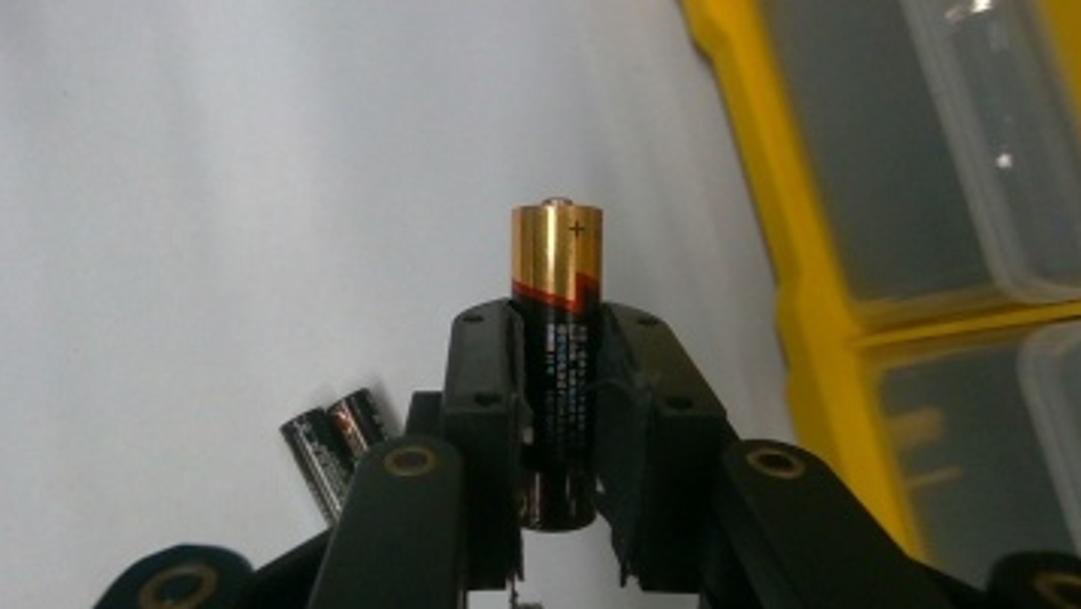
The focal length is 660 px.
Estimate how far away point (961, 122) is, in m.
0.123
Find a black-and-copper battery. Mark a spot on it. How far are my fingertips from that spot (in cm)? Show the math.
Where the fingertips would meet: pixel (541, 362), depth ≈ 11.2 cm
Black-and-copper battery: pixel (558, 225), depth ≈ 10.4 cm
Forward = object depth - fingertip depth = 10.4 - 11.2 = -0.8 cm
Right of the fingertips ≈ 0.2 cm
Down from the fingertips ≈ -2.2 cm
Straight-line distance = sqrt(forward^2 + right^2 + down^2) = sqrt((-0.8)^2 + 0.2^2 + (-2.2)^2) = 2.3 cm
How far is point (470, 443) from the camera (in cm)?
7.7
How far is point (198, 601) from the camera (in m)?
0.055
